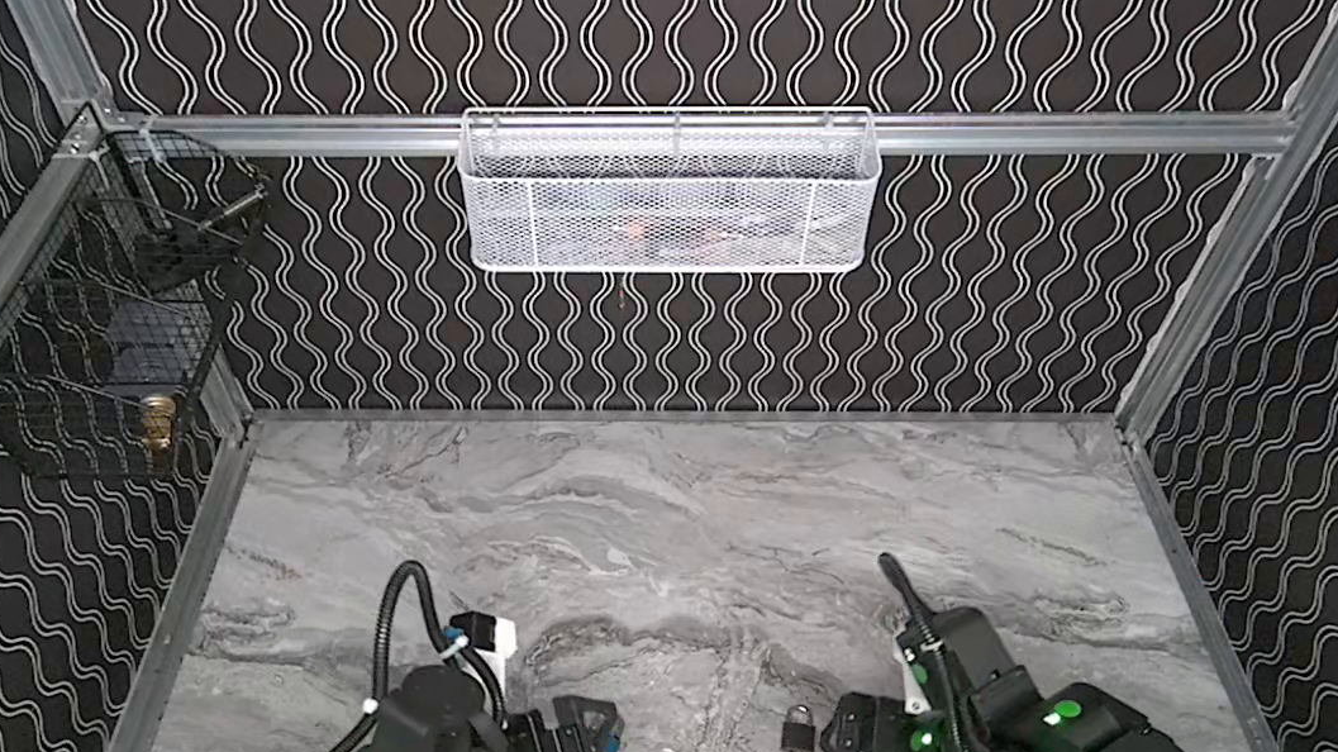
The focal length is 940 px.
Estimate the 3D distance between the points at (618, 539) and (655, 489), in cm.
9.2
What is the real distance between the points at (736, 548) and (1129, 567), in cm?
45.1
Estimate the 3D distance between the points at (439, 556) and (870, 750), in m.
0.548
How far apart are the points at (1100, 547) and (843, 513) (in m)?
0.296
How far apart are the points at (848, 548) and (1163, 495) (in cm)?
44.4
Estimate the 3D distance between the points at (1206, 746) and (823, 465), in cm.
50.6
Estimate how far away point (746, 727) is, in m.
0.952
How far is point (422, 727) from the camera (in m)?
0.598
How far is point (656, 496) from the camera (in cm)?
114.2
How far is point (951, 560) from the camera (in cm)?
109.1
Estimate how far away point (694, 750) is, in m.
0.939
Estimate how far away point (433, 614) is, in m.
0.693
